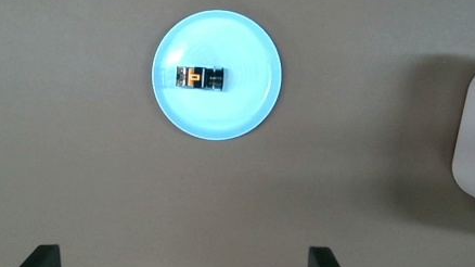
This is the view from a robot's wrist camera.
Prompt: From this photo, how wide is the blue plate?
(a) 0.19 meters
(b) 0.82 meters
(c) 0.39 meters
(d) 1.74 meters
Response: a

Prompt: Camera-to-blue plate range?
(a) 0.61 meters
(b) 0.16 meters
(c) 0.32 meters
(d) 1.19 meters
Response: a

